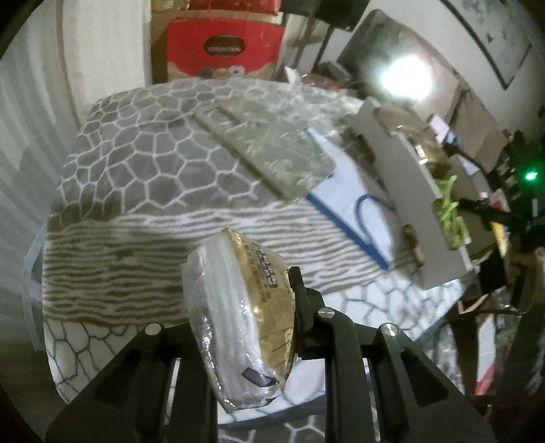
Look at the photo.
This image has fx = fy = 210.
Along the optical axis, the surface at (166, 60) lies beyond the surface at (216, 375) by 34.7 cm.
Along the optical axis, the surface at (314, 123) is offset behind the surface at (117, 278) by 13.7 cm.
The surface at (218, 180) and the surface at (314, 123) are 16.2 cm apart.
